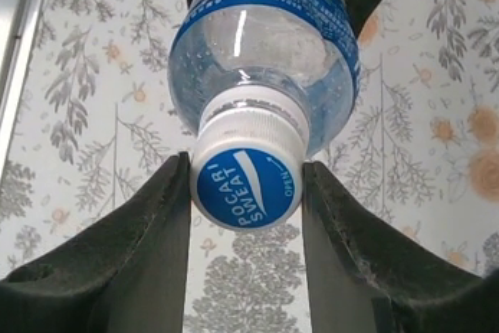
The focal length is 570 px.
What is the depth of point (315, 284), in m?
0.119
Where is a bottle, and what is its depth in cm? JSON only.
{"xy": [262, 59], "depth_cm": 16.3}
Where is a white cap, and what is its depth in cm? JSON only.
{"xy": [253, 137], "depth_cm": 13.7}
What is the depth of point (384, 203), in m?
0.442
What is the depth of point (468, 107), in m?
0.473
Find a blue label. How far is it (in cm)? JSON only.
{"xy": [246, 188], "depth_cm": 14.1}
